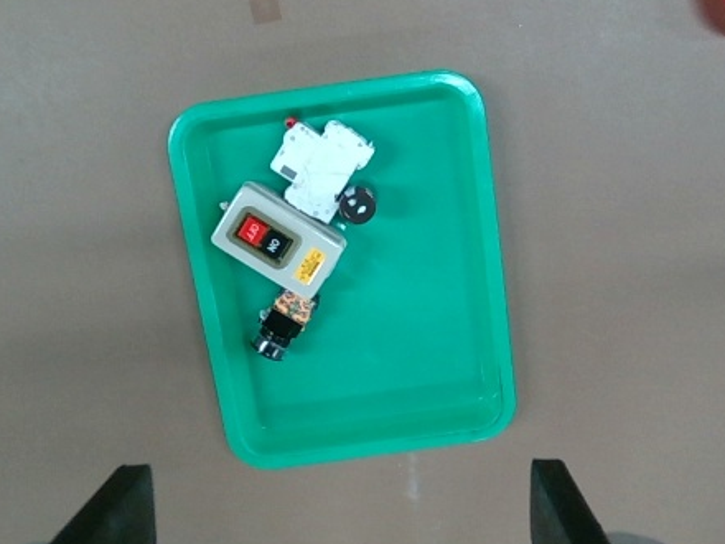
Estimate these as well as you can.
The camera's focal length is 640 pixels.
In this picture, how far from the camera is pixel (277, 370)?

Roughly 23.8 inches.

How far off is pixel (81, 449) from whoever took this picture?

Roughly 24.8 inches.

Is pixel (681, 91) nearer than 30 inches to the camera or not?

Yep.

